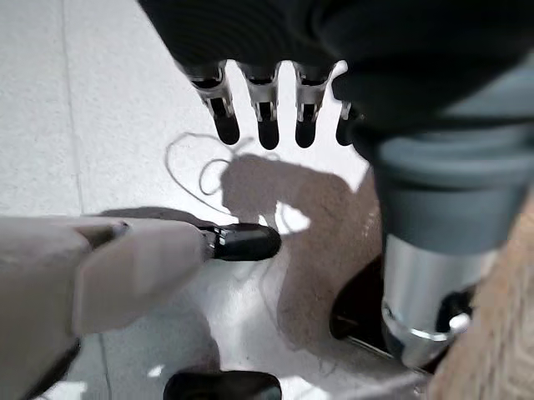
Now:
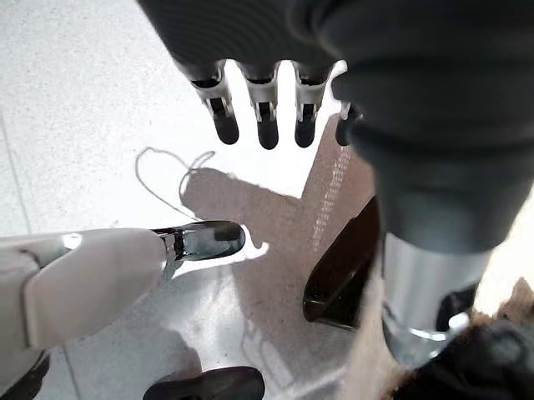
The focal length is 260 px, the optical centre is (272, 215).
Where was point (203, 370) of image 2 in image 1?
[224, 369]
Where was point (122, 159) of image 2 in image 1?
[174, 154]
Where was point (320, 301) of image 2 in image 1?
[348, 318]
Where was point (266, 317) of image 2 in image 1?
[291, 326]
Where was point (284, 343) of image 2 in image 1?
[307, 356]
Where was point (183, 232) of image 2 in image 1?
[223, 231]
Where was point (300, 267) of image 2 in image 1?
[332, 280]
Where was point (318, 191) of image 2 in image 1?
[358, 206]
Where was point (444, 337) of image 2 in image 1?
on the gripper
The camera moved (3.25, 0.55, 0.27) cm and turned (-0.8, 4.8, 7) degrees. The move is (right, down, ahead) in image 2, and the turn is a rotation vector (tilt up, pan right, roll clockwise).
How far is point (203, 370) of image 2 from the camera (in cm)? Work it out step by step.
In image 1: (224, 369)
Lens distortion: small
Corrected for the turn = (224, 369) rotated by (0.8, -4.8, -7) degrees = (221, 373)
Shift in x = 221 - 203 = 18 px
Pixels from centre = 221 - 272 = -51 px
Depth = (focal length × move right - pixels from centre × move ahead) / shift = (260 × 3.25 - (-51) × 0.27) / 18 = (845 - (-13.77)) / 18 = 858.77 / 18 = 47.7 cm
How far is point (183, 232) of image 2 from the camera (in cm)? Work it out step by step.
In image 1: (223, 231)
Lens distortion: small
Corrected for the turn = (223, 231) rotated by (0.8, -4.8, -7) degrees = (202, 235)
Shift in x = 202 - 183 = 19 px
Pixels from centre = 202 - 272 = -70 px
Depth = (focal length × move right - pixels from centre × move ahead) / shift = (260 × 3.25 - (-70) × 0.27) / 19 = (845 - (-18.9)) / 19 = 863.9 / 19 = 45.5 cm
